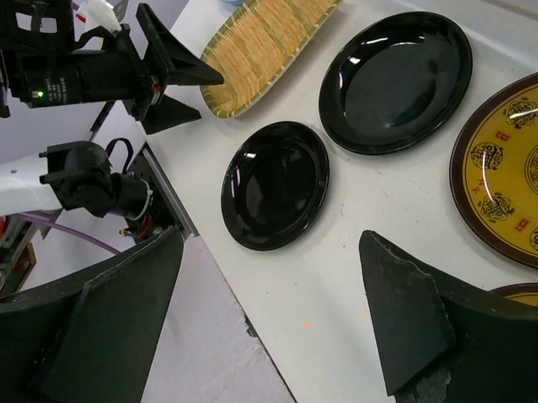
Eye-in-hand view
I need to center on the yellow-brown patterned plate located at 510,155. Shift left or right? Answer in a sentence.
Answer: From the hand's current position, the yellow-brown patterned plate located at 510,155 is to the right.
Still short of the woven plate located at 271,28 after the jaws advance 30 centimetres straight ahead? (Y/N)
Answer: Y.
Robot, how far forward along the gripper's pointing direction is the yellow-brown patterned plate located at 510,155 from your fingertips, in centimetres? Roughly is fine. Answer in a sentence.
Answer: Measured along the approach axis, the fingertips are short of the yellow-brown patterned plate located at 510,155 by 11 centimetres.
